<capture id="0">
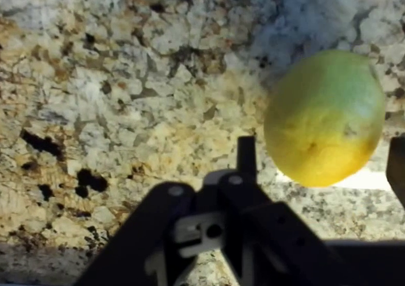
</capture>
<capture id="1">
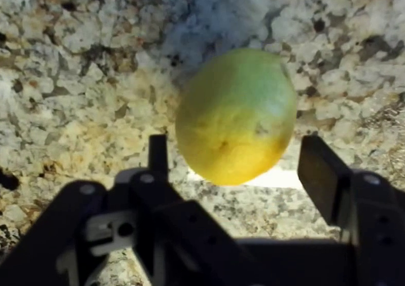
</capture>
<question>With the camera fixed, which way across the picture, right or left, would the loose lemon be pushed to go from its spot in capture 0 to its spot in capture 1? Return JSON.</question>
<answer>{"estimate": "left"}</answer>
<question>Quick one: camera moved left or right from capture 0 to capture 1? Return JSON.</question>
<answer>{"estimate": "right"}</answer>
